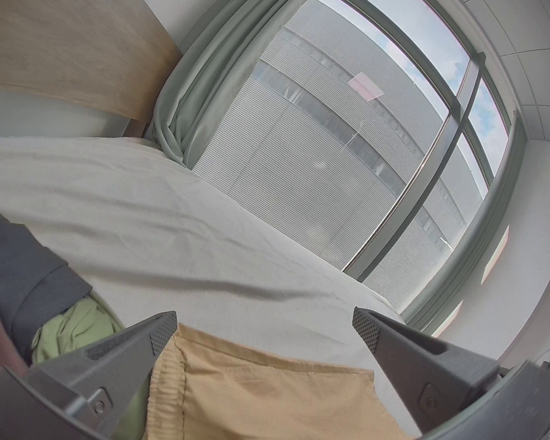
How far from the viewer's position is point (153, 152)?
687 mm

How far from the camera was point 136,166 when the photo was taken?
1.633 feet

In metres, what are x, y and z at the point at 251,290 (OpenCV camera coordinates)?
(-0.048, 0.149, 0.383)

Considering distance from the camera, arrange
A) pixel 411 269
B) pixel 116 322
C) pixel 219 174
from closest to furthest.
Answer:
pixel 116 322 → pixel 219 174 → pixel 411 269

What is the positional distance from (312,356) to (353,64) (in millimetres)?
1468

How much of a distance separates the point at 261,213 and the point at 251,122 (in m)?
0.534

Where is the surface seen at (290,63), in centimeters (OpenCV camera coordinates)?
(10.6, -91.4, 91.1)

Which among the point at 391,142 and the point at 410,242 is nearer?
the point at 391,142

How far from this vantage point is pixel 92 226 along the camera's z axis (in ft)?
0.718

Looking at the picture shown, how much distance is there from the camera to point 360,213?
1.259 meters

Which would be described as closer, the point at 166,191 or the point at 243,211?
the point at 166,191

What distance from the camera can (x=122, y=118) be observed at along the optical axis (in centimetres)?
65.8

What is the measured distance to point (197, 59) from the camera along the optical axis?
64.6cm

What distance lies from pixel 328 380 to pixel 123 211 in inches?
19.78

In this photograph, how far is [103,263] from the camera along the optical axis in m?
0.191

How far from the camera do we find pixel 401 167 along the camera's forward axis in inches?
47.28

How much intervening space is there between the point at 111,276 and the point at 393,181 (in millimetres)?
1525

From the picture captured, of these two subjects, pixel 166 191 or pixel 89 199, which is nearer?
pixel 89 199

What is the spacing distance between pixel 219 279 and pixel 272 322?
132 mm

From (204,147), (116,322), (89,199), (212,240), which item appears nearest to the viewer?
(116,322)

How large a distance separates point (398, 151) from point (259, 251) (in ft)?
4.024

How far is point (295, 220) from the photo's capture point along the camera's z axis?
119.2cm

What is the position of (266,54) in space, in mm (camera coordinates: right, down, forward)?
(-35, -958, 877)
